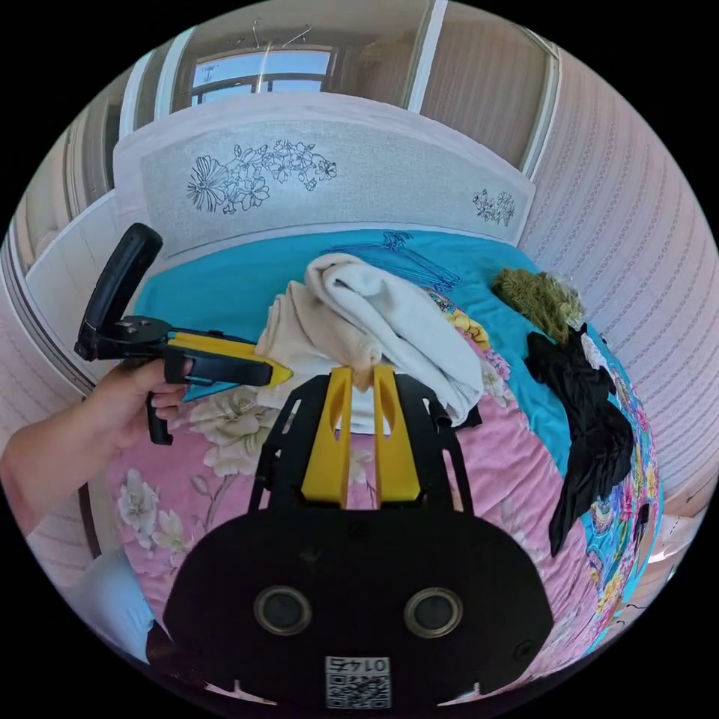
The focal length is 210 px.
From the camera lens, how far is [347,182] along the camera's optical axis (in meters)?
0.492

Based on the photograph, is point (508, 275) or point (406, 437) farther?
point (508, 275)

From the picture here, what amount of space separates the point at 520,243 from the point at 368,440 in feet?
4.835

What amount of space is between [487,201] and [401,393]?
1.130 m

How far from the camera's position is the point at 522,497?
0.262 meters

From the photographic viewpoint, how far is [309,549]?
0.131 feet

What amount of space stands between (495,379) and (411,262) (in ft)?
1.428

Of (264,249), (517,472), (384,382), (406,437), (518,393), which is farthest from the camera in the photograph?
(264,249)

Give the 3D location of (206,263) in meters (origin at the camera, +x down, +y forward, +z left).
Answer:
(-0.300, 0.460, 0.444)

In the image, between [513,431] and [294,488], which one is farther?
[513,431]

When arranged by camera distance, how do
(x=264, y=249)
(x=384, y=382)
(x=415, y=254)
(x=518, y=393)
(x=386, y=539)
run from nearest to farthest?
(x=386, y=539) < (x=384, y=382) < (x=518, y=393) < (x=264, y=249) < (x=415, y=254)

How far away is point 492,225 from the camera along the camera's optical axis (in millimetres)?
796

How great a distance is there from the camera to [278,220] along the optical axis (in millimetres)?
505

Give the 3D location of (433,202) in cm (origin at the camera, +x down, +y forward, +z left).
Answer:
(-63.3, 63.0, -27.3)

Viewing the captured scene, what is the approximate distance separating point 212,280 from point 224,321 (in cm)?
17.1

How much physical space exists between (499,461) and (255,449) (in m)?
0.390

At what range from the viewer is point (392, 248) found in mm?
631

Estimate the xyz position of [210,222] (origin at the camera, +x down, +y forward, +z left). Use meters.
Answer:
(-0.408, 0.414, 0.423)

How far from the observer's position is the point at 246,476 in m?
0.237

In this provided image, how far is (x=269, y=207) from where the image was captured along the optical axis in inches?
18.22

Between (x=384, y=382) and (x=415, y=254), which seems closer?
(x=384, y=382)

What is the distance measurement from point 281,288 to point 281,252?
169 mm

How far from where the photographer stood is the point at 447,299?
1.746ft
